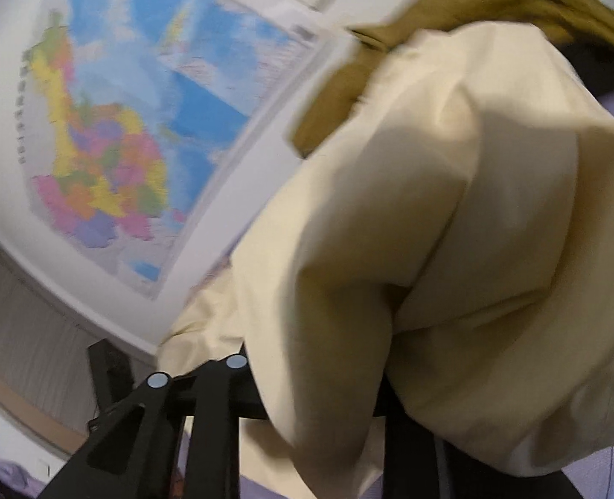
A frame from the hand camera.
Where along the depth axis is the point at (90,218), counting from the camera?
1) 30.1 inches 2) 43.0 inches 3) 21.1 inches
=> 3
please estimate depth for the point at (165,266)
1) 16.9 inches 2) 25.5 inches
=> 2
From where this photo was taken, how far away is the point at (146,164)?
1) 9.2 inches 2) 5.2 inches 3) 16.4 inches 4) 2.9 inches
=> 3
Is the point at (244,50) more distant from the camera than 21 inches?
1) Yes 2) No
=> 2
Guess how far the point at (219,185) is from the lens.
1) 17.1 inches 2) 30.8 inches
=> 1
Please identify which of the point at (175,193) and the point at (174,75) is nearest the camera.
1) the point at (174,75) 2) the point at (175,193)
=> 1
